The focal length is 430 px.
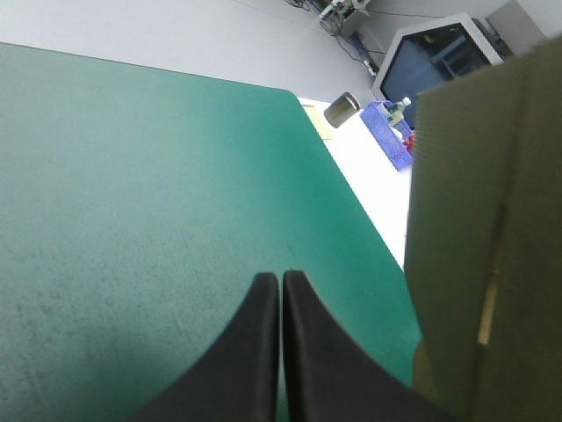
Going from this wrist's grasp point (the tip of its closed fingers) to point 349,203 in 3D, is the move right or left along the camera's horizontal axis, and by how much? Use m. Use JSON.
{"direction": "right", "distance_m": 0.143}

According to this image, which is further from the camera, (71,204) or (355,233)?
(355,233)

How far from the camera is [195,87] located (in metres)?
0.732

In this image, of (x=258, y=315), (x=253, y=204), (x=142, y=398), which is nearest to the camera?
(x=258, y=315)

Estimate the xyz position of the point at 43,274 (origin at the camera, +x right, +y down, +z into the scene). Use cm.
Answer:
(-21.6, 7.9, 40.4)

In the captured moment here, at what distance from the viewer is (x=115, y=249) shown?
468mm

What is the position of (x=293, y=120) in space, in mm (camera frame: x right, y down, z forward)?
(34, -144, 911)

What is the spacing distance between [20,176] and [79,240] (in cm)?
8.6

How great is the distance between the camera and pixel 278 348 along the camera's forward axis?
0.347ft

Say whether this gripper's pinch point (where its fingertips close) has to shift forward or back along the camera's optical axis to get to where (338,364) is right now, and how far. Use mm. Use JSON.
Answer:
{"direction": "back", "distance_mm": 46}

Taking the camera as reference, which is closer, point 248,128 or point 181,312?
point 181,312

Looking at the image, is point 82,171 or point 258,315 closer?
point 258,315

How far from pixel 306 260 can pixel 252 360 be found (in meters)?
0.614

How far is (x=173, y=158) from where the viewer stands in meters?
0.603

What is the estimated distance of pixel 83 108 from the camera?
0.541 m

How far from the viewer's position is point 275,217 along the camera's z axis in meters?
0.687

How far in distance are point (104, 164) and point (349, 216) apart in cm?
49.1

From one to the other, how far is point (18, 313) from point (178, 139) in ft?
1.059

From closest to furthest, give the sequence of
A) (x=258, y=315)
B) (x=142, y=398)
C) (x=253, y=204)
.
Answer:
(x=258, y=315)
(x=142, y=398)
(x=253, y=204)

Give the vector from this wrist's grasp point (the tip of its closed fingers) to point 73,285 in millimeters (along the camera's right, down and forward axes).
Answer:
(-196, 60, 298)

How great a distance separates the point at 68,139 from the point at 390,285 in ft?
1.964

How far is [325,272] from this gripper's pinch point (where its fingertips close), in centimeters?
59.3

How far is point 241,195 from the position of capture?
0.661 m

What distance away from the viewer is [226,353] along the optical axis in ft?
0.257

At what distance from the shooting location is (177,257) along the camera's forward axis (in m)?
0.517

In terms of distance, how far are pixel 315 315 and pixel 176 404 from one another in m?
0.037

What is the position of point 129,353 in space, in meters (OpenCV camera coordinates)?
(-0.141, 0.157, 0.418)
